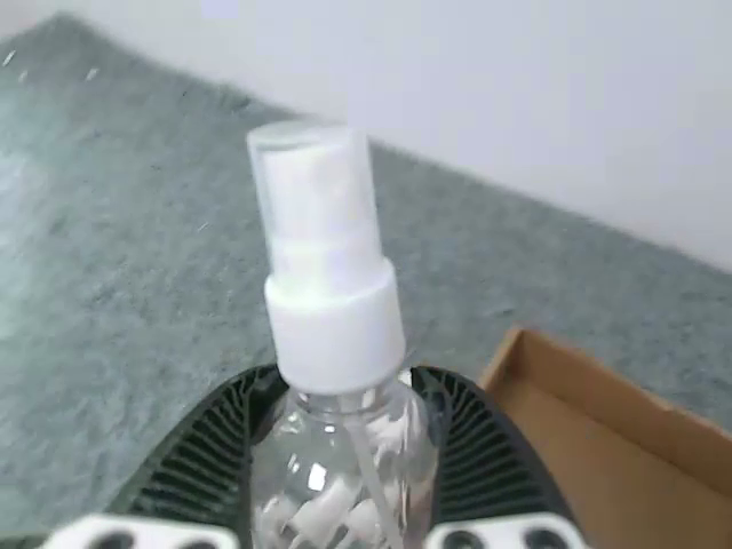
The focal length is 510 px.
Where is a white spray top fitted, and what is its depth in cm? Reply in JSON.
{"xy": [332, 297], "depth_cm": 9.7}
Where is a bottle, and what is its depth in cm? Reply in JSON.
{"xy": [344, 454], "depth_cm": 10.6}
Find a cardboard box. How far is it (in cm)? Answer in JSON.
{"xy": [642, 469], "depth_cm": 37.2}
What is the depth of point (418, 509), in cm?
10.4
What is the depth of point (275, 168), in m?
0.09
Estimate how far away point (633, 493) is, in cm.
36.3
